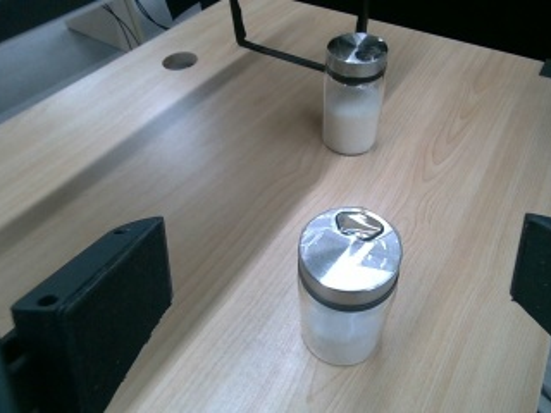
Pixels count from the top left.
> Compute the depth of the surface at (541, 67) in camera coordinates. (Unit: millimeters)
664 mm.
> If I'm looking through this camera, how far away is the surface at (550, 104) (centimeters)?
58.6 cm.
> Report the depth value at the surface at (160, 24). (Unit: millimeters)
2121 mm.
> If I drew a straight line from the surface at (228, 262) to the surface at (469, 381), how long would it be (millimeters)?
269 mm.
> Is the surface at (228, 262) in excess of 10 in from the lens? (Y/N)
Y.
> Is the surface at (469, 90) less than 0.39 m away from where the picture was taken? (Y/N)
N.
